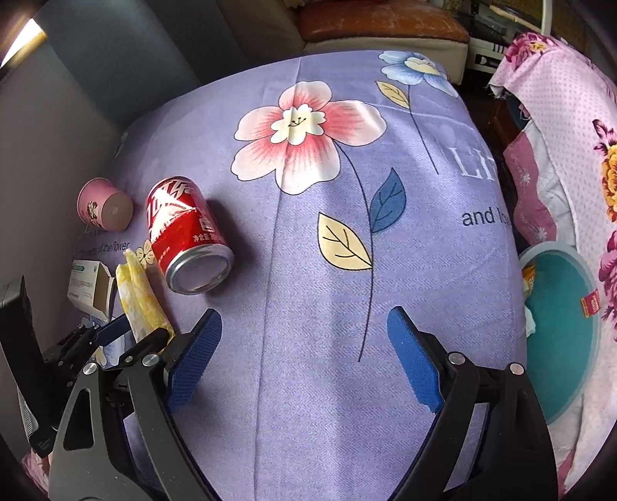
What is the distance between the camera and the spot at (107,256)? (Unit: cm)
~25.0 centimeters

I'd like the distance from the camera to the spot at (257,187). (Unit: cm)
~21.3 centimeters

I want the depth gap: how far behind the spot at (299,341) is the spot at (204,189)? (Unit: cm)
~7.4 centimeters

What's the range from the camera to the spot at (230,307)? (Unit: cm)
~17.9 centimeters

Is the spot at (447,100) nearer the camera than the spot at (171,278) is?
no

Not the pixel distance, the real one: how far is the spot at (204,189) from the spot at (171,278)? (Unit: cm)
~12.0 centimeters

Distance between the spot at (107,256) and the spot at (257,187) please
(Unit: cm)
~24.9 centimeters

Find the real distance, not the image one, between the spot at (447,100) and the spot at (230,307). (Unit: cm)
~30.7 centimeters

